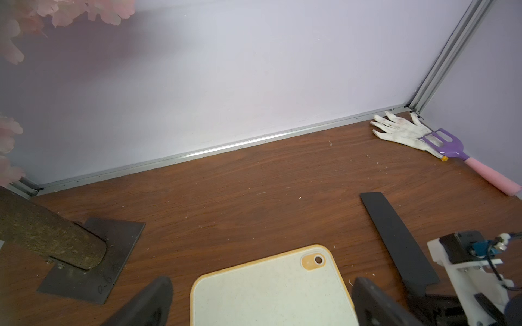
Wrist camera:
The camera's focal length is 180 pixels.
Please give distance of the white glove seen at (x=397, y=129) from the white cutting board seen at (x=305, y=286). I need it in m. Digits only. 0.479
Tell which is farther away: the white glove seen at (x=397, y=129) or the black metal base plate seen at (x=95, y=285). white glove
